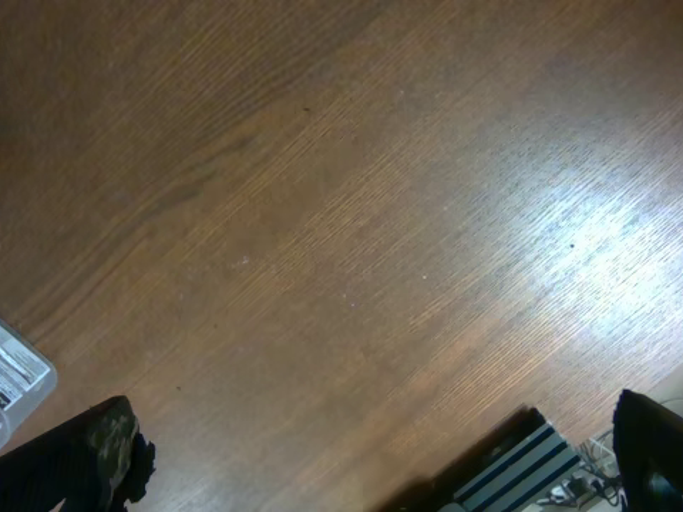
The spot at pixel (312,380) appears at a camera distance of 0.376 m.
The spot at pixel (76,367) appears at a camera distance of 0.365 m.
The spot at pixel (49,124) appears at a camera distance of 0.316 m.
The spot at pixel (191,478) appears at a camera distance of 0.396 m.
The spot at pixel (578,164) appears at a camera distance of 0.337 m.
